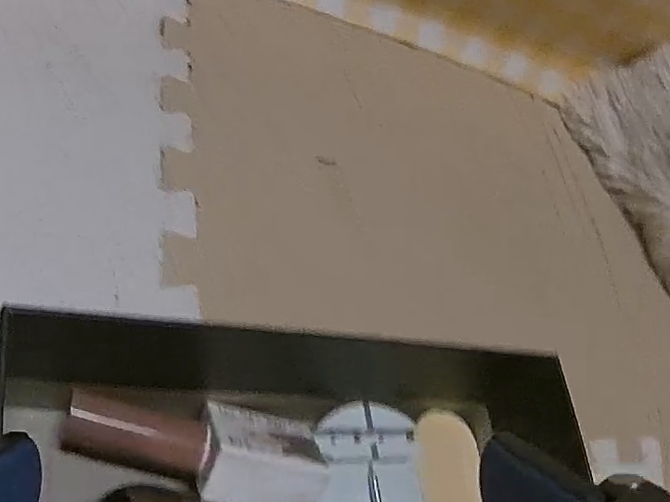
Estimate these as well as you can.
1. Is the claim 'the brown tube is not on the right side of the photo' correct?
yes
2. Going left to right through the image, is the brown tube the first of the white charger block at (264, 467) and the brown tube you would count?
yes
